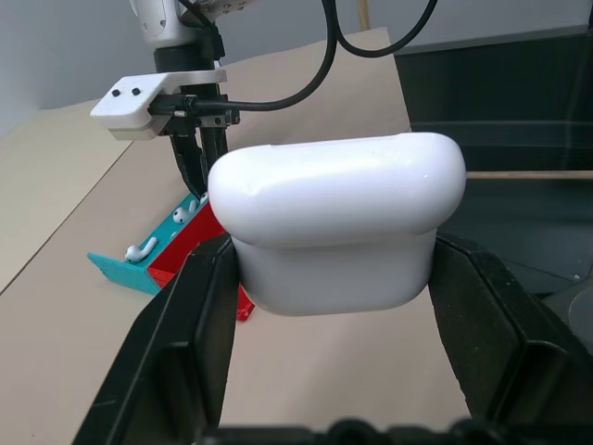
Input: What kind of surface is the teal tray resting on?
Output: A plain beige tabletop.
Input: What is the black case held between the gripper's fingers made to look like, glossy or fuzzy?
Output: Glossy, but the case is white, not black.
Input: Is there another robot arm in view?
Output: Yes, another robot arm is visible at the upper left.
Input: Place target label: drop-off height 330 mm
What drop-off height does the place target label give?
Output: 330 mm
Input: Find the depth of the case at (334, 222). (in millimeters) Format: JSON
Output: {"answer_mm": 73}
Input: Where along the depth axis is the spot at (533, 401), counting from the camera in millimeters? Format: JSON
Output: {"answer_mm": 63}
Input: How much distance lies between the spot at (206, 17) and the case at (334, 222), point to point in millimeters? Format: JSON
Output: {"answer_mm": 277}
